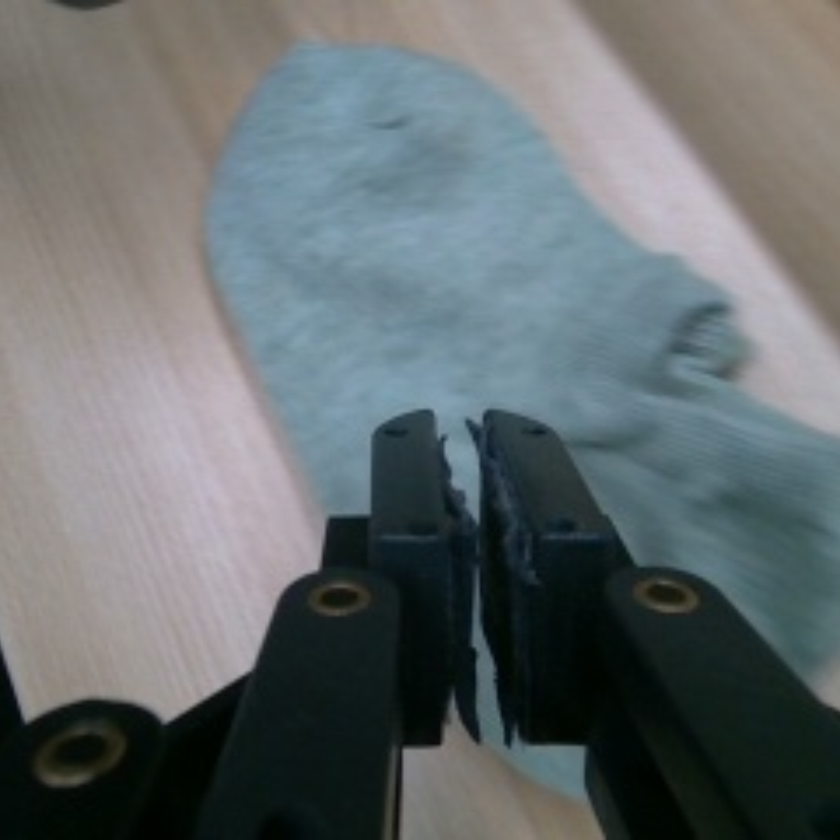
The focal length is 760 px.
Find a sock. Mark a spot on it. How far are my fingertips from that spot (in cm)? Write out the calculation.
Where the fingertips would meet: pixel (453, 478), depth ≈ 11.2 cm
Sock: pixel (477, 295), depth ≈ 14.5 cm
Ahead = object depth - fingertip depth = 14.5 - 11.2 = 3.3 cm
Right of the fingertips ≈ 0.7 cm
Down from the fingertips ≈ -3.2 cm
Total distance = √(ahead² + right² + down²) = √(3.3² + 0.7² + (-3.2)²) = 4.6 cm
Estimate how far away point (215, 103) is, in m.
0.18
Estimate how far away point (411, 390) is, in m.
0.15
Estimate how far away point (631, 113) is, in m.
0.16
